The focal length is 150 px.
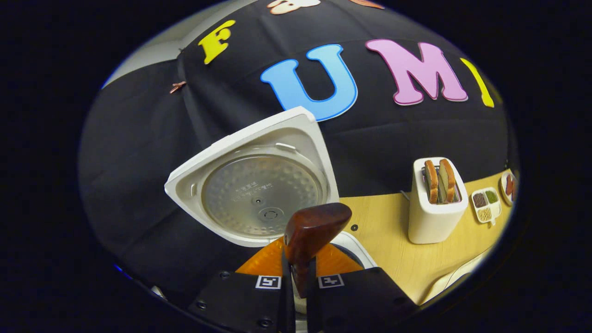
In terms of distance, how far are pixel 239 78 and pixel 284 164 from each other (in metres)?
0.49

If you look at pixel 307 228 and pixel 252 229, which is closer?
pixel 307 228

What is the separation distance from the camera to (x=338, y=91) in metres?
0.40

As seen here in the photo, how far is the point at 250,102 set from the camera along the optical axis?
0.48 metres

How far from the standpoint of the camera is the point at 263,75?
40.8 centimetres

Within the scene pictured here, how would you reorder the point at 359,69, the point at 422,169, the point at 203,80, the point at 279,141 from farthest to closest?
the point at 203,80 → the point at 359,69 → the point at 422,169 → the point at 279,141

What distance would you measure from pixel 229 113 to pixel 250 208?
19.19 inches

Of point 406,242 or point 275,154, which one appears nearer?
point 275,154

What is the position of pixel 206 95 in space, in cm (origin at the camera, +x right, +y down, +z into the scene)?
(-37.9, -35.5, 45.8)

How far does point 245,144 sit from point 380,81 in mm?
466

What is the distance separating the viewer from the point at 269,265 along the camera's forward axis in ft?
0.27

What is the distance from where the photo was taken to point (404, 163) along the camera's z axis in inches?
18.06

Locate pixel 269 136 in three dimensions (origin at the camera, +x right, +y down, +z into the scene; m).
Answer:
(-0.029, -0.042, 0.155)

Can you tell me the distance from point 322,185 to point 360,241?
0.30 m

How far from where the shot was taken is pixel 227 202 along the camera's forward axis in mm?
189

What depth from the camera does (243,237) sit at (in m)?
0.23

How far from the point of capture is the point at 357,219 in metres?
0.44

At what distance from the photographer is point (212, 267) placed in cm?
62.4

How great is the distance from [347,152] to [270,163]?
39.9 cm

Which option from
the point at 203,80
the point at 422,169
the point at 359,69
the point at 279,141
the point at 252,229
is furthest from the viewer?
the point at 203,80

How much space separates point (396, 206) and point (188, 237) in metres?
1.03

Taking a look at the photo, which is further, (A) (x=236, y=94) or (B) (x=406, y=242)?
(A) (x=236, y=94)

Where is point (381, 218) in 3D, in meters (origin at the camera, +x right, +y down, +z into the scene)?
(0.271, 0.176, 0.394)
